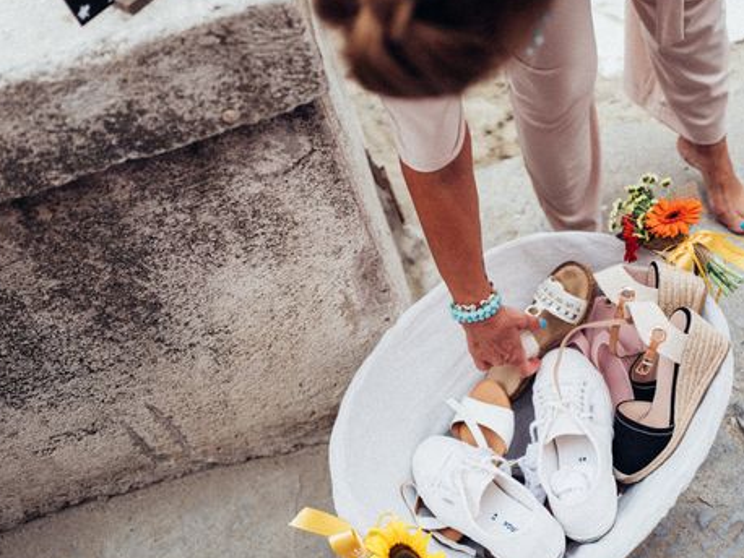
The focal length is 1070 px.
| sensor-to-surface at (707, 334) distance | 1.4 m |
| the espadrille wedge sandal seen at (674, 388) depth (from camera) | 1.4 m |
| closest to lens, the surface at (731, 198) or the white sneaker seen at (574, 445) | The white sneaker seen at (574, 445) |
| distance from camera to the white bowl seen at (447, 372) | 1.6 m |
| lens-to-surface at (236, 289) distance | 1.4 m |
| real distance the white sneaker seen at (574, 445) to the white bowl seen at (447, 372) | 0.2 m |
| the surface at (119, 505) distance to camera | 1.7 m |
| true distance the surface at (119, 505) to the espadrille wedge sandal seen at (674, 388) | 0.9 m |
